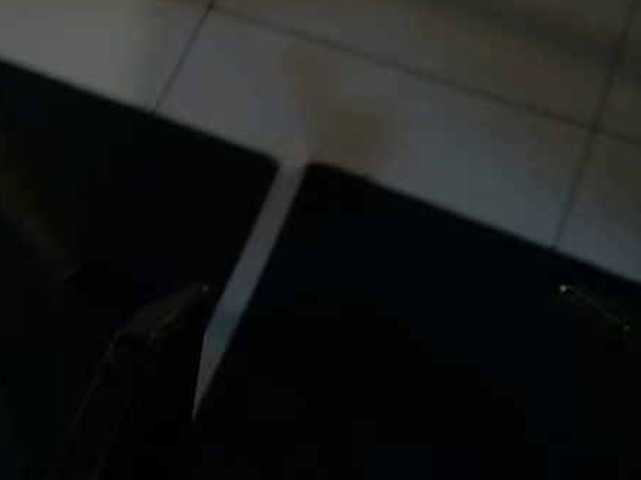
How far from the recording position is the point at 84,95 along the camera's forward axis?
0.756 metres

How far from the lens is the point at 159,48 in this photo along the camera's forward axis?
2.522 ft

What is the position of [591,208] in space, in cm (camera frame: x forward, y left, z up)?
(65.8, -31.3, 3.7)

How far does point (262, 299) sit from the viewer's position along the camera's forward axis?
2.142 ft

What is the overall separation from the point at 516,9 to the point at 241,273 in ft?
1.625

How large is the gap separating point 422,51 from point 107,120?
16.18 inches

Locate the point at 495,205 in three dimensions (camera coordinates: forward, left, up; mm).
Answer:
(666, -204, 40)

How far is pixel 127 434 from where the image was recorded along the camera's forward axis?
0.074 meters

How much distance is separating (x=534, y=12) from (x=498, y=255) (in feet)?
1.127

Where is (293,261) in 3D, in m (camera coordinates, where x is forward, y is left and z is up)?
(0.660, 0.030, -0.024)

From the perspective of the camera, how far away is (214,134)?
721 millimetres

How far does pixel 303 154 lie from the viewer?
0.701 metres

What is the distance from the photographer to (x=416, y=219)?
66.5cm

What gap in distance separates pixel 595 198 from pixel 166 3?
607 mm

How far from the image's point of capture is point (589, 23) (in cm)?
73.7

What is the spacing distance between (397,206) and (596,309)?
0.586 m

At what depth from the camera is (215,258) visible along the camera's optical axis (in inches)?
26.46

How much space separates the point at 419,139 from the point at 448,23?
177mm
